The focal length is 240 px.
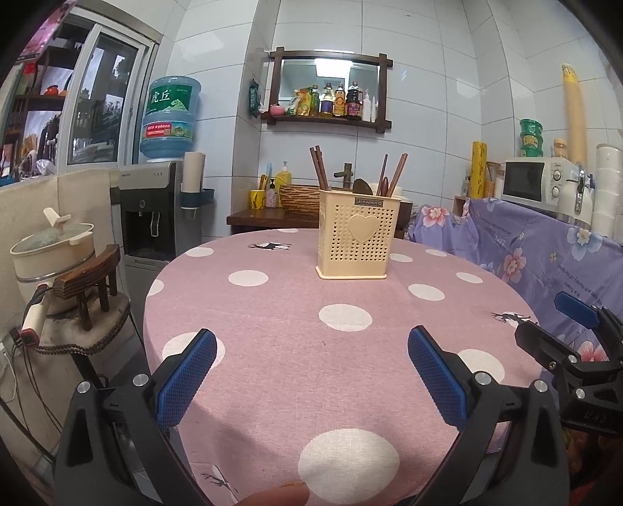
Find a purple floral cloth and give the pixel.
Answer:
(546, 248)

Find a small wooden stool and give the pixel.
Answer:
(89,284)

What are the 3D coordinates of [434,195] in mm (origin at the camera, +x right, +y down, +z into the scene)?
(790, -424, 1355)

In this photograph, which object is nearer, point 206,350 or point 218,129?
point 206,350

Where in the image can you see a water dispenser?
(155,210)

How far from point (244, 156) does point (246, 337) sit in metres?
1.115

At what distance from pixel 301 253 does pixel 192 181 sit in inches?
23.52

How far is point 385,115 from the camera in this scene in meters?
1.195

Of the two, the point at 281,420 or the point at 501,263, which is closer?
the point at 281,420

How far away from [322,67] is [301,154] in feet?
2.065

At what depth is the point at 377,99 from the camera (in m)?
1.176

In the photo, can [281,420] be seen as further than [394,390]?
No

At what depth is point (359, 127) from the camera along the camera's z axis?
1261 mm

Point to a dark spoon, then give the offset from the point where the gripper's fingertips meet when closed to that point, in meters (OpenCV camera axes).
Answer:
(361, 186), offset (0.091, -0.171, 0.285)

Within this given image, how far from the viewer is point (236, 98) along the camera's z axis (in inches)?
35.22

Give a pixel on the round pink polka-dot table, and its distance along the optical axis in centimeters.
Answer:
(273, 350), 23.6 centimeters

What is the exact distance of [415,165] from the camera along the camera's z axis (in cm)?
130.7

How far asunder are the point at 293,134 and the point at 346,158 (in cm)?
35.1

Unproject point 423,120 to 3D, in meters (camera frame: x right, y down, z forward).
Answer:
(0.707, -0.889, 1.200)

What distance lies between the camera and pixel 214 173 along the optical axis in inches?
40.12

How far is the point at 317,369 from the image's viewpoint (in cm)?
21.5

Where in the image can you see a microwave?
(534, 180)

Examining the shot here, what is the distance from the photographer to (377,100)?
3.858ft
